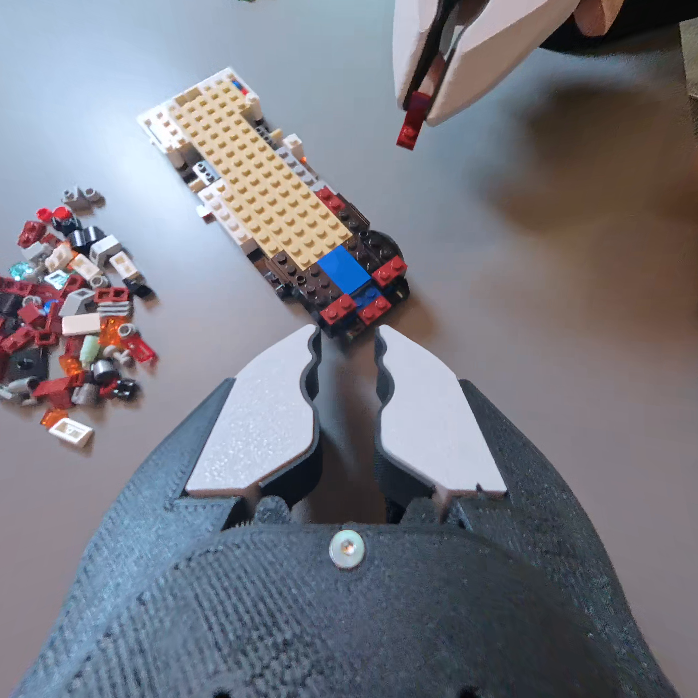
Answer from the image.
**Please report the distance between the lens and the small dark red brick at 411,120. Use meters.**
The estimated depth of the small dark red brick at 411,120 from the camera is 0.121 meters.

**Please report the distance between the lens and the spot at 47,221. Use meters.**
The estimated depth of the spot at 47,221 from the camera is 0.173 meters.

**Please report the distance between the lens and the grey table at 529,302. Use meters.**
The estimated depth of the grey table at 529,302 from the camera is 0.161 meters.

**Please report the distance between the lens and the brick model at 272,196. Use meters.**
The estimated depth of the brick model at 272,196 from the camera is 0.156 meters.

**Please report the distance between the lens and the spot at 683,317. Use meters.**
The estimated depth of the spot at 683,317 from the camera is 0.158 meters.

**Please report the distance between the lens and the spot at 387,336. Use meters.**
The estimated depth of the spot at 387,336 from the camera is 0.116 meters.

